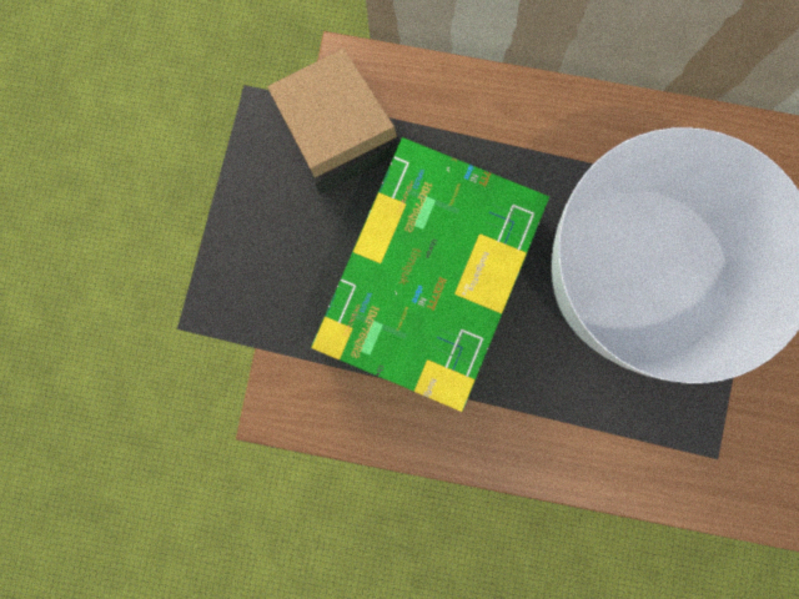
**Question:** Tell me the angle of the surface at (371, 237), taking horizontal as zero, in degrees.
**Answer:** 0 deg

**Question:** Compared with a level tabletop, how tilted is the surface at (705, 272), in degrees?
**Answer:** 0 deg

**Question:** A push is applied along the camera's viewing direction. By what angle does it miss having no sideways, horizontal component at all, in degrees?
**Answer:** 7 deg

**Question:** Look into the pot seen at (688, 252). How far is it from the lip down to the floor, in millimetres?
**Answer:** 148 millimetres

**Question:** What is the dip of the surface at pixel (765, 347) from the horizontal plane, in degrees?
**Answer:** 85 deg

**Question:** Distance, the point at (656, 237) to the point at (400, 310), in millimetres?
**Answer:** 329 millimetres

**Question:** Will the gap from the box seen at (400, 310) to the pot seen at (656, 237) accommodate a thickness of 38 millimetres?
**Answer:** no

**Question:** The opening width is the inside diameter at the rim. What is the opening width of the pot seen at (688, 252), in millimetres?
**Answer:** 252 millimetres

